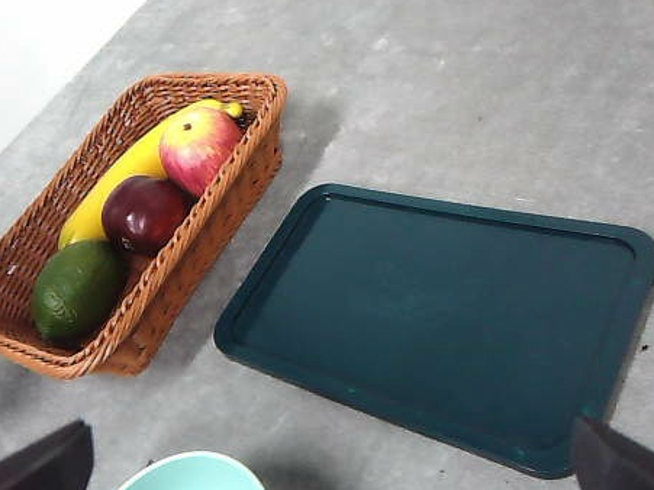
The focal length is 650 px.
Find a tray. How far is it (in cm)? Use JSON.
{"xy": [473, 326], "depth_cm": 40.1}
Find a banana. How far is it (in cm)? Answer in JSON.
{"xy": [141, 160], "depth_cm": 57.1}
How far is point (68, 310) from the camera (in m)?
0.485
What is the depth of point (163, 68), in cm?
77.7
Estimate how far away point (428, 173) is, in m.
0.502
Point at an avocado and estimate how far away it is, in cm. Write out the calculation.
Position in the image: (80, 283)
Opposite edges: (34, 322), (119, 256)
Size in the image = √((119 - 34)² + (322 - 256)²) = 108 px
Actual size ≈ 8.0 cm
Depth = focal length × actual size / size in the image = 650 × 8.0 / 108 = 48.1 cm
